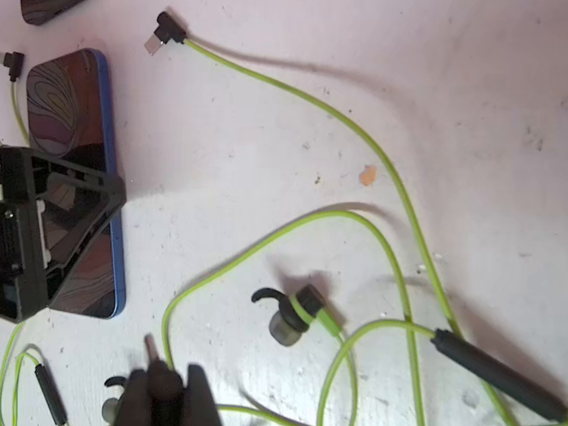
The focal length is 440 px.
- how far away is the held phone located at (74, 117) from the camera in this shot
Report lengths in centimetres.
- about 24.5cm
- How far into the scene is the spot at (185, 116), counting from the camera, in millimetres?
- about 221mm
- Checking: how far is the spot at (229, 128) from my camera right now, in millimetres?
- about 211mm
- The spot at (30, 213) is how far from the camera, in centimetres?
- about 17.0cm
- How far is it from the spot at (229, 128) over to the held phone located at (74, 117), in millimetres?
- about 108mm
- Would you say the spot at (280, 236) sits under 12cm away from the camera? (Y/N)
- N
